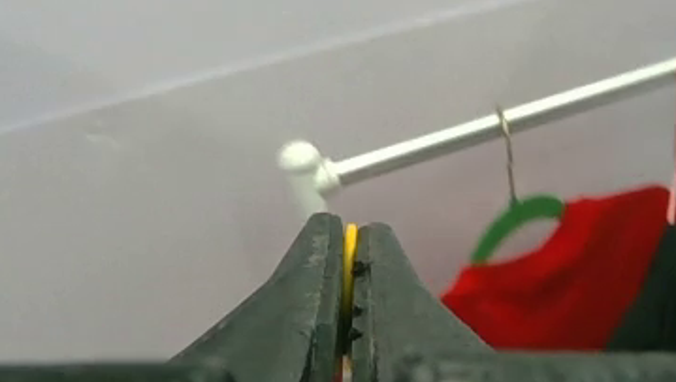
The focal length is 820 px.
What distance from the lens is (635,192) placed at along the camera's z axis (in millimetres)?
709

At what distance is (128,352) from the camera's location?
31.63 inches

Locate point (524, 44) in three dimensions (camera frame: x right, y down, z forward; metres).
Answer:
(0.197, -0.156, 0.847)

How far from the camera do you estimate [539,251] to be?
2.180 feet

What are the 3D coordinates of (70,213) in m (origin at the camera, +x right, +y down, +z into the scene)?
(-0.241, 0.019, 0.742)

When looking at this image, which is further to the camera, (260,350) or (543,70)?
(543,70)

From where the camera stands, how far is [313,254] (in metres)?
0.12

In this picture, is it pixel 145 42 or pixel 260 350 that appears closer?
pixel 260 350

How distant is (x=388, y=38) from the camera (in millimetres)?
793

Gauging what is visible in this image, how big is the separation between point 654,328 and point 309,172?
265 mm

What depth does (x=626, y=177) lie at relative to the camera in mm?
944

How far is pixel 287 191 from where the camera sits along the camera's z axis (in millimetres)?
807

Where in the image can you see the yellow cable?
(349, 254)

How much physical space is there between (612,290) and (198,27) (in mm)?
433

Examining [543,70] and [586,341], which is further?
[543,70]

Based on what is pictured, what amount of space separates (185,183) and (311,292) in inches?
26.67

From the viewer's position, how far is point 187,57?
73.4 cm

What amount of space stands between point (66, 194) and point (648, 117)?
25.10 inches
